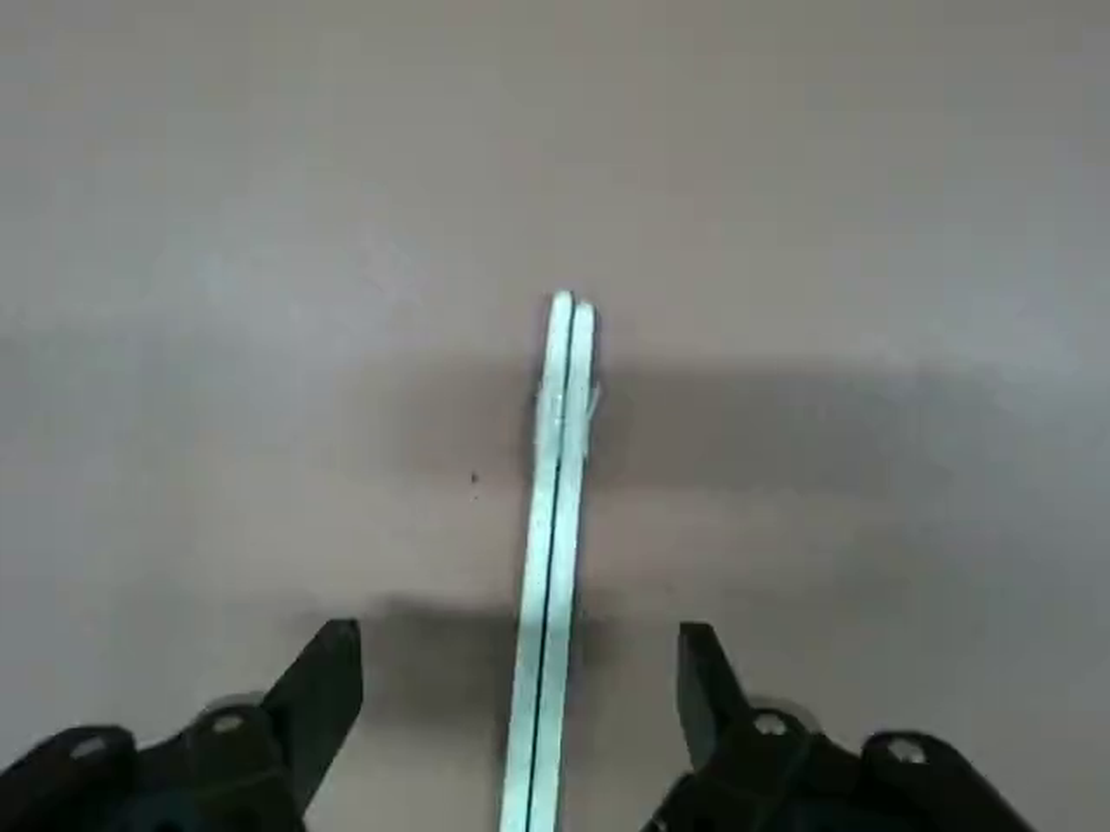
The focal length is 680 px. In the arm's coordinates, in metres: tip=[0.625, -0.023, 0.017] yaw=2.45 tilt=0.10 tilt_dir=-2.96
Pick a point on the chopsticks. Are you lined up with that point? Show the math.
Chopsticks: pixel (557, 520)
Where the gripper would land: (522, 622)
Gap right in the image: about 0.008 m
Gap up in the image: about 0.026 m
Image right, in the arm's axes = (cos(yaw), sin(yaw)) = (cos(2.45), sin(2.45)) = (-0.770, 0.638)
Image up, in the arm's axes = (-sin(yaw), cos(yaw)) = (-0.638, -0.770)
Move = gap right * image right + gap up * image up = 0.008 * (-0.770, 0.638) + 0.026 * (-0.638, -0.770) = (-0.023, -0.015) m
New position = tip + move = (0.625, -0.023) + (-0.023, -0.015) = (0.602, -0.038) m
Distance to move = sqrt((-0.023)^2 + (-0.015)^2) = 0.027 m
Lined up (within 0.02 m)? 0.027 >= 0.02, so no
